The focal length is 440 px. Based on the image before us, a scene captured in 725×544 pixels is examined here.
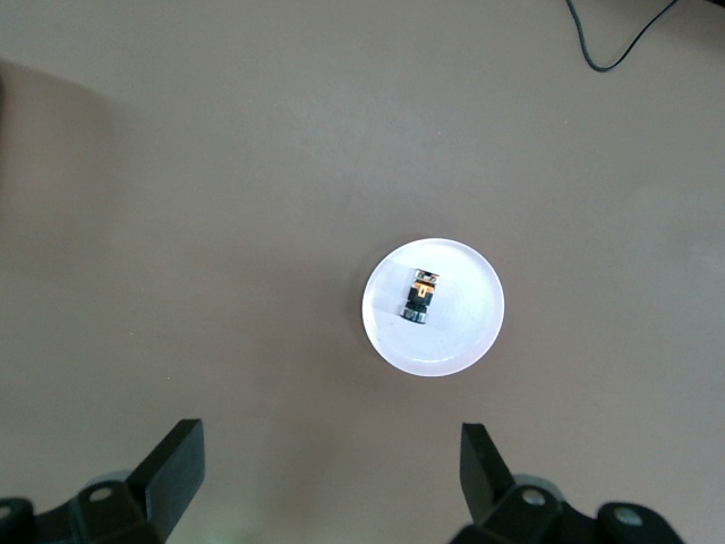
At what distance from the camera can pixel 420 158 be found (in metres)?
0.558

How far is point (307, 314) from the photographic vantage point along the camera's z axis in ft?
1.938

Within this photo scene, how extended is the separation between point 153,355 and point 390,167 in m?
0.409

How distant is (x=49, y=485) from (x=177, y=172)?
49.0cm

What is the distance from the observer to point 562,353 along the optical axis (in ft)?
1.974

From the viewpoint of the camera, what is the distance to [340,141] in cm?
55.4

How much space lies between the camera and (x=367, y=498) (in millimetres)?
636

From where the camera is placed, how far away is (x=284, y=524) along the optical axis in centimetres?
64.3

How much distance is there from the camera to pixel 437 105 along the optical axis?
54.7 cm

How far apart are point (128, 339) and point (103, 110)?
29.9 centimetres

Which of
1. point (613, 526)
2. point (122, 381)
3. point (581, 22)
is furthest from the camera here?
point (122, 381)

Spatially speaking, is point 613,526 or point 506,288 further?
point 506,288

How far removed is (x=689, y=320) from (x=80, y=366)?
0.839m

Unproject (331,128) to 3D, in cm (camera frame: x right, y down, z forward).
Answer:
(-4.3, -18.3, 55.1)

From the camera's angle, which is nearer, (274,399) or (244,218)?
(244,218)

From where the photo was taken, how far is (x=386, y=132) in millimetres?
552

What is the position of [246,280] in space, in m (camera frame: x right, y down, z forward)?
(-0.158, 0.009, 0.583)

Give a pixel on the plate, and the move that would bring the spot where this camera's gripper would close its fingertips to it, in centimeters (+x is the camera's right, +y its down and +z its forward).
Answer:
(471,333), offset (15.4, 2.1, 42.8)
